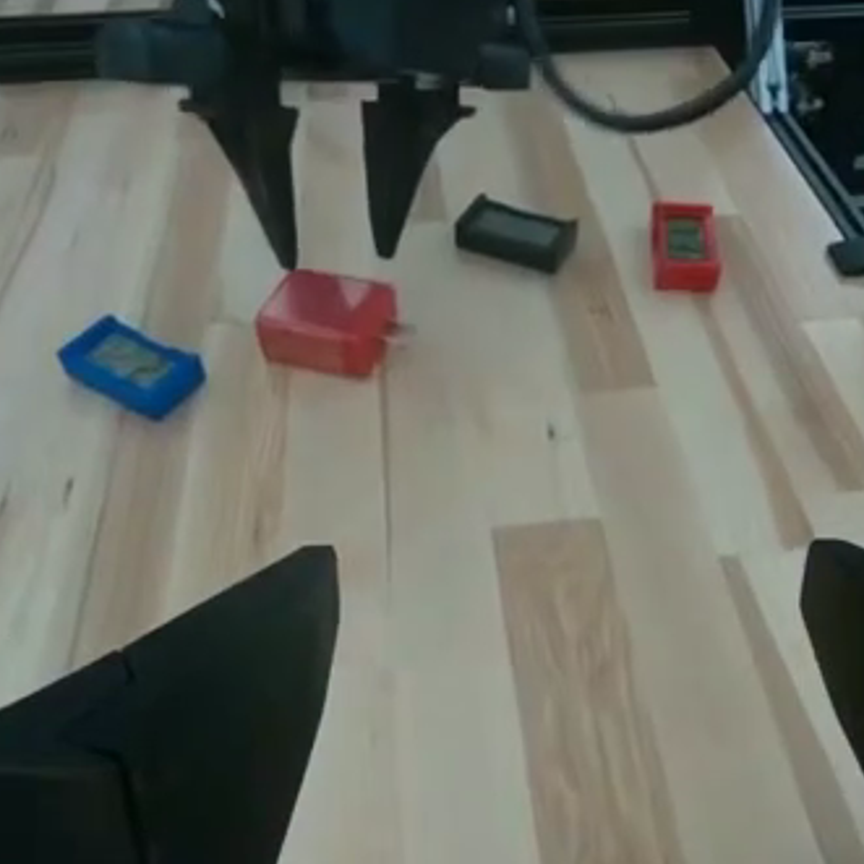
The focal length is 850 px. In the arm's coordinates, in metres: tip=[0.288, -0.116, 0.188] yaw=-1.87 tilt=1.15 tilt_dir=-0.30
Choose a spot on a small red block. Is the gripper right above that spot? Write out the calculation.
Small red block: pixel (685, 264)
Spot straight below the gripper: below the image
Error right in the image ≈ 0.089 m
Error up in the image ≈ 0.335 m
Image right, in the arm's axes = (cos(yaw), sin(yaw)) = (cos(-1.87), sin(-1.87)) = (-0.295, -0.956)
Image up, in the arm's axes = (-sin(yaw), cos(yaw)) = (0.956, -0.295)
Move = error right × image right + error up × image up = 0.089 × (-0.295, -0.956) + 0.335 × (0.956, -0.295) = (0.294, -0.184) m
Goal = tip + move = (0.288, -0.116) + (0.294, -0.184) = (0.582, -0.300) m
Length of the move = √(0.294² + (-0.184)²) = 0.347 m
Lined up (within 0.02 m)? 0.347 ≥ 0.02, so no
